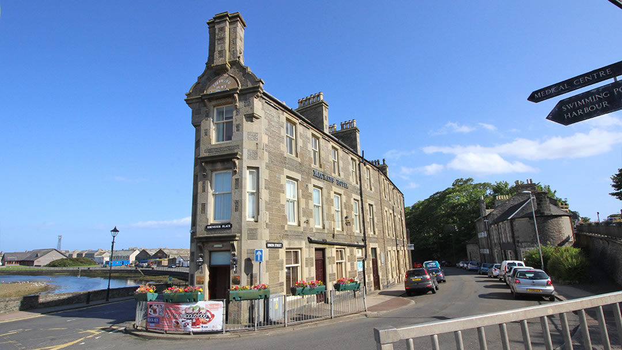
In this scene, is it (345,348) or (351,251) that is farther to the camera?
(351,251)

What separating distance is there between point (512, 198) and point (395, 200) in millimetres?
20832

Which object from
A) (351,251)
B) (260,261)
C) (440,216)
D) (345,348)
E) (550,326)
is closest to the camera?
(345,348)

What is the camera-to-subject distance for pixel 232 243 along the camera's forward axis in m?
13.9

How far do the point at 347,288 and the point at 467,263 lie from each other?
4513 cm

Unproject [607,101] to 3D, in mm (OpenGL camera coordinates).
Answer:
(4700, 1162, -5266)

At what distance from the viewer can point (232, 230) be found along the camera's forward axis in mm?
14148

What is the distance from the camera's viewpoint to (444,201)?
69.6m

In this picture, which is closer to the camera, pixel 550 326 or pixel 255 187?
pixel 550 326

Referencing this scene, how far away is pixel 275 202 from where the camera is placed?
15.6 m

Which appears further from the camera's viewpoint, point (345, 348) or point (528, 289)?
point (528, 289)

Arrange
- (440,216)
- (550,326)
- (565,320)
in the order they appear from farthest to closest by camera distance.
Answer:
1. (440,216)
2. (550,326)
3. (565,320)

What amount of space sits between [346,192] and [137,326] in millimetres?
14660

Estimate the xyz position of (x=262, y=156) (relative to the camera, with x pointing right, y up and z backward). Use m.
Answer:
(-2.23, 0.83, -15.27)

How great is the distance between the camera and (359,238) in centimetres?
2397

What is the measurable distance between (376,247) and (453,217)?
49.9 metres

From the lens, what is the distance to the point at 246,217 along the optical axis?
14312mm

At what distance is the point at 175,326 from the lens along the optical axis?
1151cm

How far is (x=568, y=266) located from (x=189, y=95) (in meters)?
26.6

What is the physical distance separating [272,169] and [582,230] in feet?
112

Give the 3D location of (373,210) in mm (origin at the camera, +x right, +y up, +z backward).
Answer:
(5198, -2994, -27672)

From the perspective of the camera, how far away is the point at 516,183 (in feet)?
148

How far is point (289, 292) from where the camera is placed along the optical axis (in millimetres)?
15664
